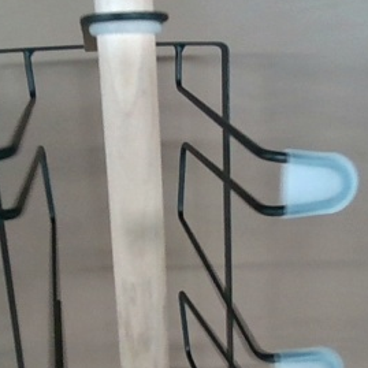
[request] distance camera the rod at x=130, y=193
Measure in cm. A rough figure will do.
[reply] Approx. 13 cm
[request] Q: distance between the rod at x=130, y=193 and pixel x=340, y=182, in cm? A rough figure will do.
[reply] Approx. 7 cm
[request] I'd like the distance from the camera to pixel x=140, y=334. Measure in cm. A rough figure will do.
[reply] Approx. 14 cm
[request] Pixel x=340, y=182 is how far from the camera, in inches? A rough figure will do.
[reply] Approx. 6 in
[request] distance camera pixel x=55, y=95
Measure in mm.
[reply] Approx. 358 mm
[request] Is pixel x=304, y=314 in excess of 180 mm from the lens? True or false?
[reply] True
